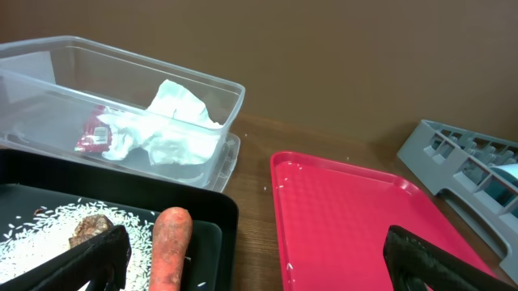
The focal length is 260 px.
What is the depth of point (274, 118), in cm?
62.9
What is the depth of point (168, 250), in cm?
23.3
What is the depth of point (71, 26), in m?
0.521
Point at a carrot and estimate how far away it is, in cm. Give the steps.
Position in the image: (173, 223)
Edges: (152, 248), (186, 250)
Size in the image = √((186 − 152)² + (250 − 248)²) = 34 px
Actual size ≈ 3.0 cm
Depth = focal length × actual size ÷ size in the image = 260 × 3.0 ÷ 34 = 22.9 cm
